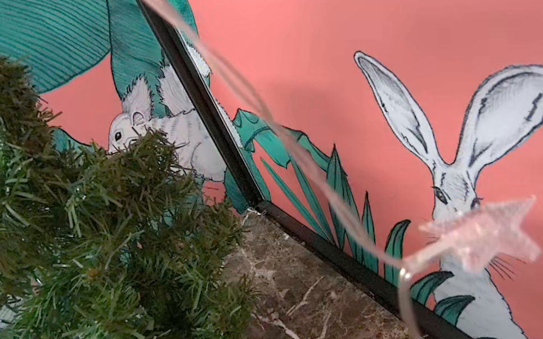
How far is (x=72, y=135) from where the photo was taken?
0.670 meters

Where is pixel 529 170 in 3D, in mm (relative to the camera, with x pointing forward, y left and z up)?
(231, -172, 0)

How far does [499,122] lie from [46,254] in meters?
0.325

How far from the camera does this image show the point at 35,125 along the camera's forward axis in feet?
0.991

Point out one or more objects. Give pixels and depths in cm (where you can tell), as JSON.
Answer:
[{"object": "thin clear string light", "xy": [196, 37]}, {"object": "pale star", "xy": [483, 234], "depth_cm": 27.6}]

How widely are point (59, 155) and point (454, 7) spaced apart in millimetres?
301

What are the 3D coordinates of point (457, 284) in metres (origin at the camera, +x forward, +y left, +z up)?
(0.367, -0.193, -0.111)

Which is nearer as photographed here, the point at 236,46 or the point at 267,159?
the point at 236,46

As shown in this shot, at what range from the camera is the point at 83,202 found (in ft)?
0.945

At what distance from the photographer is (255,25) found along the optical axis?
0.449m

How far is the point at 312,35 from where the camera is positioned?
36.4 centimetres

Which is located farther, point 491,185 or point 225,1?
point 225,1

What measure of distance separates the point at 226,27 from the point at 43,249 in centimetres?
33.8

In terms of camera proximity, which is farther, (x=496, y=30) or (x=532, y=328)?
(x=532, y=328)

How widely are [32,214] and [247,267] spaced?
1.252 feet

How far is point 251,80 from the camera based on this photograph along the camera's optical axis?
542 mm

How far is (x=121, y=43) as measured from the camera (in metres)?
0.675

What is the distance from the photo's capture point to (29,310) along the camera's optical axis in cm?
32.3
